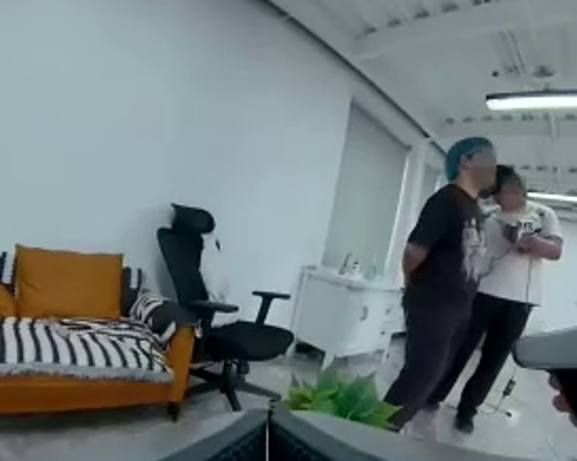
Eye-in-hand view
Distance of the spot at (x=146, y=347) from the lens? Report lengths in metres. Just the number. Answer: 1.25
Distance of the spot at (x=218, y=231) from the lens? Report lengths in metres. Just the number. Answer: 2.11
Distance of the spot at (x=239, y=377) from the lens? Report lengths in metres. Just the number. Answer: 1.68
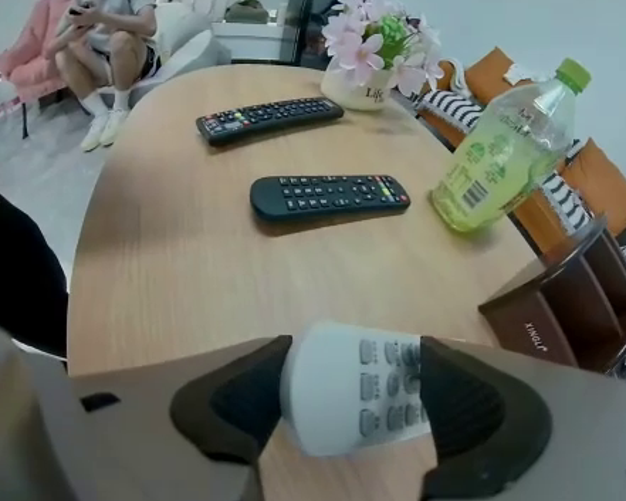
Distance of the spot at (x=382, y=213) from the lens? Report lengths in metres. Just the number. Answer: 0.20
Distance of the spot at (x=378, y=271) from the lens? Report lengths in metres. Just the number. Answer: 0.17
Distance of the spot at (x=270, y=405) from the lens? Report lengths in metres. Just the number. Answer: 0.08
